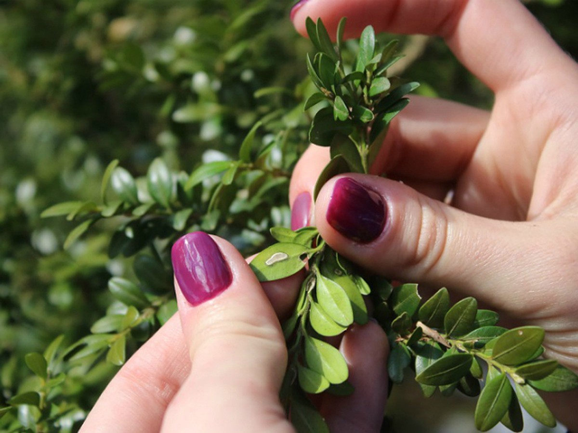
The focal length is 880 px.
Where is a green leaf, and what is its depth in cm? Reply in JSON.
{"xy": [279, 261], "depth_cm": 20.2}
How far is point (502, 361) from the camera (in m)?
0.190
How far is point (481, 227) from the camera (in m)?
0.214
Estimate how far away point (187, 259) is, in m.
0.201
